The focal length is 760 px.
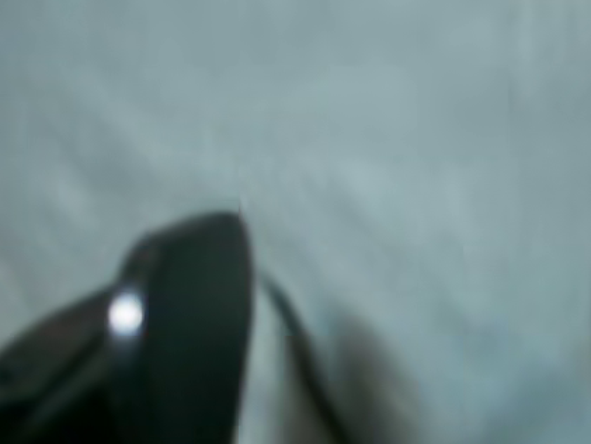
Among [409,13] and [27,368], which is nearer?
[27,368]

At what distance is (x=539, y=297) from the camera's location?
0.126 meters

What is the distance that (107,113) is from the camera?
0.191 meters

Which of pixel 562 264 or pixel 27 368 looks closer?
pixel 27 368

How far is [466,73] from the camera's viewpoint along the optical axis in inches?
5.33

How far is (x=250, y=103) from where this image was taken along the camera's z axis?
0.166m

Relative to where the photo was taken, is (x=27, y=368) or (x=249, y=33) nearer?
(x=27, y=368)

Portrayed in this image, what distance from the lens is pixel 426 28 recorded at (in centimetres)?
14.0

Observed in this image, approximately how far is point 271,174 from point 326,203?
0.015 m

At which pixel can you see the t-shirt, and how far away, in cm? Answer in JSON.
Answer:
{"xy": [504, 9], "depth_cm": 13.1}

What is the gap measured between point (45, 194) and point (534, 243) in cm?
12.6

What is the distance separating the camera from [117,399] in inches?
3.22

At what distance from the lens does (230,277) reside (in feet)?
0.335

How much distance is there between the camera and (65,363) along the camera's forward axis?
0.080 metres

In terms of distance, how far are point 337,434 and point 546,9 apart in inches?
3.32

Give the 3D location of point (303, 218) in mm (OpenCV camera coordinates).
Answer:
(2, 0, 157)

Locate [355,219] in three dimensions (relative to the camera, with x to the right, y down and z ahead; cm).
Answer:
(1.2, 0.0, 15.0)

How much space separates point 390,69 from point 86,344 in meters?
0.084
